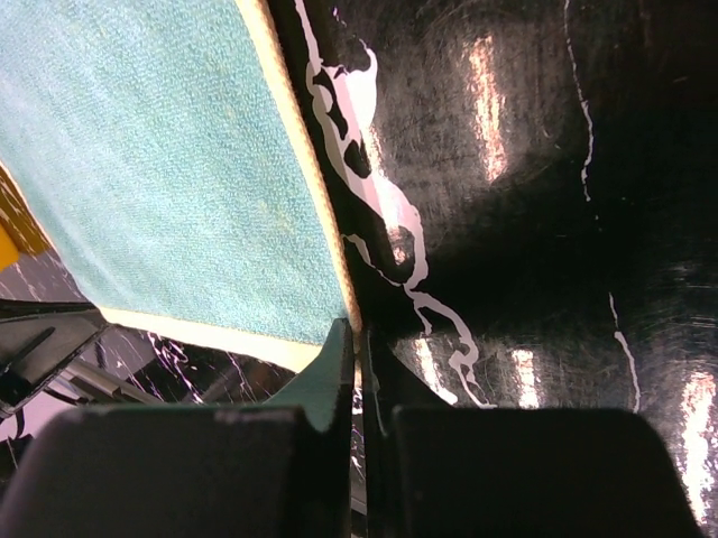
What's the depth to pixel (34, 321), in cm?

It's about 27.5 cm away.

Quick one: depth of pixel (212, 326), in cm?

Roughly 20.5 cm from the viewpoint.

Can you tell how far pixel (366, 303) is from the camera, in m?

0.146 m, roughly.

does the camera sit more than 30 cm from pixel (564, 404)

No.

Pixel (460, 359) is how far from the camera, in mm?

Around 134 mm.

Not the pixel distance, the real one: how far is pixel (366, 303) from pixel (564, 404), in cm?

It comes to 6.6 cm.

